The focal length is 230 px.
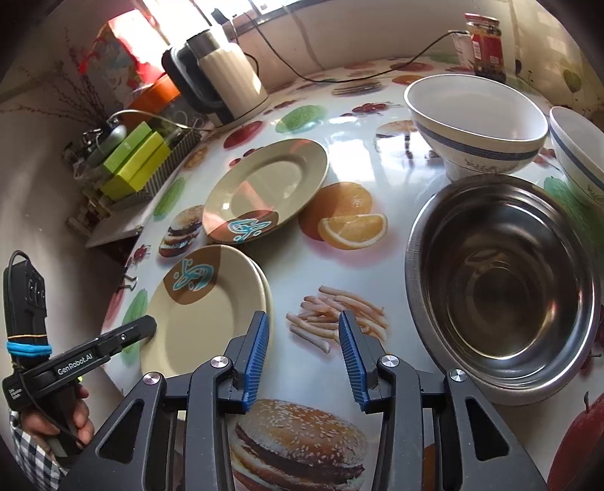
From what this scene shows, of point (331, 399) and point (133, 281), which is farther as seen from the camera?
point (133, 281)

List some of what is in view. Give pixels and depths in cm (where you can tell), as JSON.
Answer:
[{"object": "red-lidded jar", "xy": [485, 42]}, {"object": "steel bowl", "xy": [502, 280]}, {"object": "kettle", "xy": [223, 76], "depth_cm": 32.8}]

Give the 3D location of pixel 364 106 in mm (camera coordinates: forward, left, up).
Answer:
(271, -89, 213)

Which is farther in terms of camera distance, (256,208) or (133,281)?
(133,281)

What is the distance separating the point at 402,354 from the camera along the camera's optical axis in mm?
114

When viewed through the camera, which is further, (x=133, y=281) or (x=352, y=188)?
(x=133, y=281)

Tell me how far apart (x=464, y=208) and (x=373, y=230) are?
7.2 centimetres

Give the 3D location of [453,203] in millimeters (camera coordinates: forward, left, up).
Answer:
(102, -81, 28)

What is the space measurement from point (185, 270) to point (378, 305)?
170 mm

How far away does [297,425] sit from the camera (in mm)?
114

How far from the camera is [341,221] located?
18.1 centimetres

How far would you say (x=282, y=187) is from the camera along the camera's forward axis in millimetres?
221

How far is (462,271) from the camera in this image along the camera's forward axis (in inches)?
4.12

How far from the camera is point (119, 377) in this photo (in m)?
0.198

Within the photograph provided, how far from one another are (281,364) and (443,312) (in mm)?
104

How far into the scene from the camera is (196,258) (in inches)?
7.77

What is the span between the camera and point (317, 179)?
19.2 cm

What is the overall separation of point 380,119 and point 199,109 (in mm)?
316
